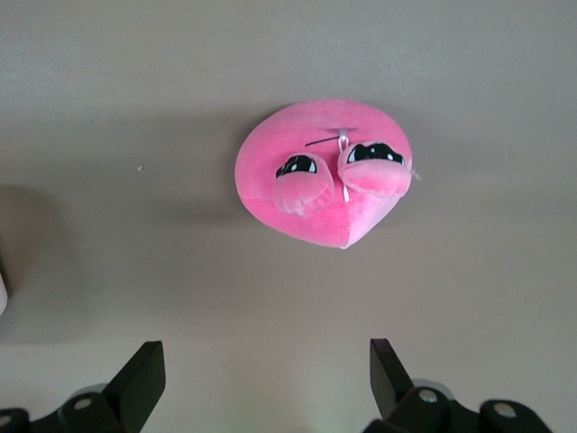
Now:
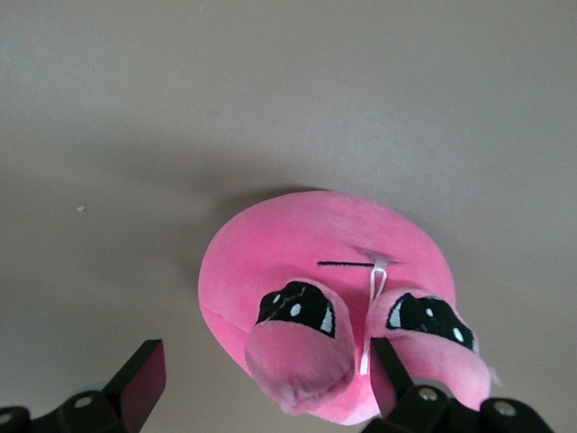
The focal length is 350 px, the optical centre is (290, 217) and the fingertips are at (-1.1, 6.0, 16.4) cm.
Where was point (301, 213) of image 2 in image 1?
[288, 119]
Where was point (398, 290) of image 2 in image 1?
[354, 145]
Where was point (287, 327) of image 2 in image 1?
[290, 175]
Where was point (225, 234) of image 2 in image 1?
[244, 149]
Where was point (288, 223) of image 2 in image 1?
[281, 127]
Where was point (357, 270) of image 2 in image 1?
[330, 142]
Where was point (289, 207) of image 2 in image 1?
[280, 118]
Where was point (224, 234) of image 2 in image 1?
[243, 150]
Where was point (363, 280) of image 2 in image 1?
[335, 147]
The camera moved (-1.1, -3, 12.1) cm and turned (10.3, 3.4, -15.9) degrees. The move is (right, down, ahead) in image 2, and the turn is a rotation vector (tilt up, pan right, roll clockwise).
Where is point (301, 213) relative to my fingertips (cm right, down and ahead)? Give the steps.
In image 1: (288, 119)
Lens distortion: small
Corrected for the turn = (288, 119) rotated by (-10.3, -3.4, 15.9) degrees = (285, 184)
Disparity in y = 184 - 213 = -29 px
Pixels from centre = 184 - 217 = -33 px
Depth = (focal length * move down - pixels from centre * move ahead) / disparity = (350 * (-3) - (-33) * 12.1) / (-29) = (-1050 - (-399.3)) / (-29) = -650.7 / (-29) = 22.4 cm
Right of the camera = (x - centre x) * depth / focal length = (301 - 290) * 22.4 / 350 = 0.7 cm
Down from the camera = (y - centre y) * depth / focal length = (213 - 217) * 22.4 / 350 = -0.3 cm
From the fingertips = (right, down, depth) - fingertips = (0.7, -0.3, 22.4) - (-1.1, 6.0, 16.4) = (1.8, -6.3, 6.0) cm
Would closing now pinch that exact spot? no
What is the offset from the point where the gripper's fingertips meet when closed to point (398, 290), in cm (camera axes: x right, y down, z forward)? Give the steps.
In image 1: (354, 145)
Lens distortion: small
Corrected for the turn = (354, 145) rotated by (-10.3, -3.4, 15.9) degrees = (340, 225)
Disparity in y = 225 - 290 = -65 px
Pixels from centre = 225 - 217 = 8 px
Depth = (focal length * move down - pixels from centre * move ahead) / disparity = (350 * (-3) - 8 * 12.1) / (-65) = (-1050 - 96.8) / (-65) = -1146.8 / (-65) = 17.6 cm
Right of the camera = (x - centre x) * depth / focal length = (398 - 290) * 17.6 / 350 = 5.4 cm
Down from the camera = (y - centre y) * depth / focal length = (290 - 217) * 17.6 / 350 = 3.7 cm
From the fingertips = (right, down, depth) - fingertips = (5.4, 3.7, 17.6) - (-1.1, 6.0, 16.4) = (6.5, -2.3, 1.2) cm
Would closing now pinch that exact spot? no
